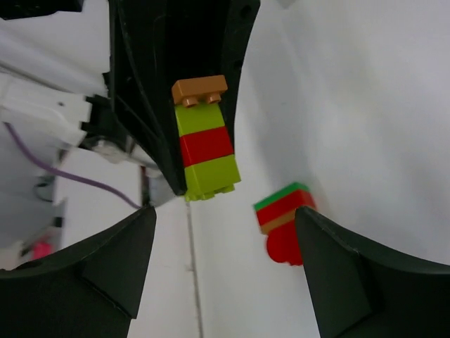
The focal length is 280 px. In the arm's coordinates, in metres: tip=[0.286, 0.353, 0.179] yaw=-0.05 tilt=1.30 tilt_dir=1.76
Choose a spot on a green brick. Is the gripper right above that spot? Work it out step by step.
Green brick: pixel (292, 186)
Going straight down, the gripper lands at: (344, 242)
Offset right in the picture ≈ -0.038 m
Offset up in the picture ≈ 0.062 m
Picture right, in the arm's axes = (cos(yaw), sin(yaw)) = (cos(-0.05), sin(-0.05)) = (0.999, -0.050)
Picture up, in the arm's axes = (-sin(yaw), cos(yaw)) = (0.050, 0.999)
Move = offset right · picture right + offset up · picture up = -0.038 · (0.999, -0.050) + 0.062 · (0.050, 0.999) = (-0.035, 0.064) m
Target = tip + move = (0.286, 0.353) + (-0.035, 0.064) = (0.251, 0.417) m
Distance to move = √((-0.035)² + 0.064²) = 0.073 m
Lined up (within 0.02 m)? 0.073 ≥ 0.02, so no
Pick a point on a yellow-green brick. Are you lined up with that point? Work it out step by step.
Yellow-green brick: pixel (200, 117)
Going straight down, the gripper lands at: (344, 242)
Offset right in the picture ≈ -0.015 m
Offset up in the picture ≈ 0.062 m
Picture right, in the arm's axes = (cos(yaw), sin(yaw)) = (cos(-0.05), sin(-0.05)) = (0.999, -0.050)
Picture up, in the arm's axes = (-sin(yaw), cos(yaw)) = (0.050, 0.999)
Move = offset right · picture right + offset up · picture up = -0.015 · (0.999, -0.050) + 0.062 · (0.050, 0.999) = (-0.012, 0.063) m
Target = tip + move = (0.286, 0.353) + (-0.012, 0.063) = (0.274, 0.416) m
Distance to move = √((-0.012)² + 0.063²) = 0.064 m
Lined up (within 0.02 m)? 0.064 ≥ 0.02, so no
